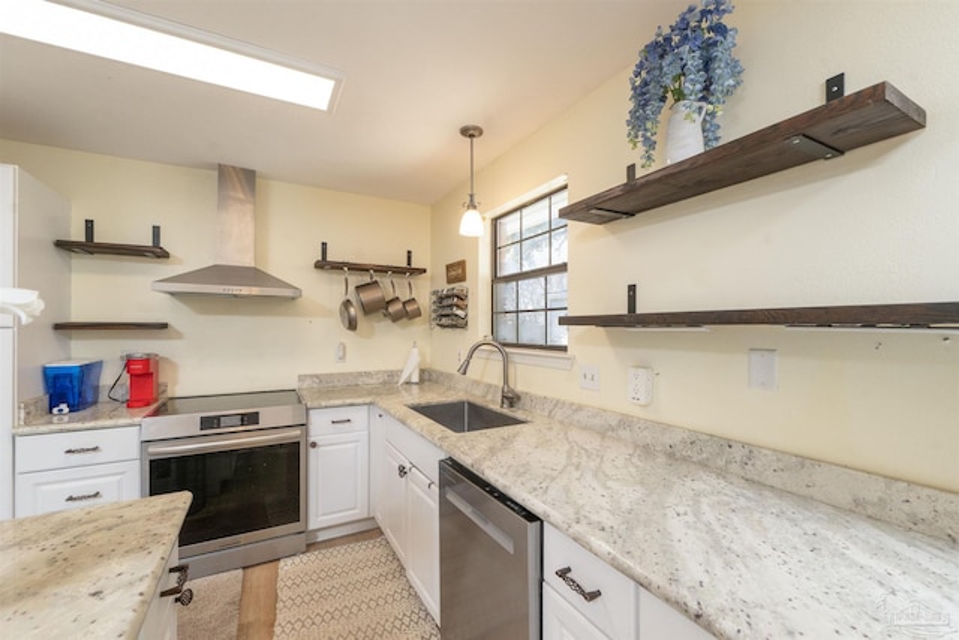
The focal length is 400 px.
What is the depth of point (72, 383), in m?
2.07
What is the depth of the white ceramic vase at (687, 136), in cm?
116.9
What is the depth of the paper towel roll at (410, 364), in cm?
302.7
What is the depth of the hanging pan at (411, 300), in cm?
316.6
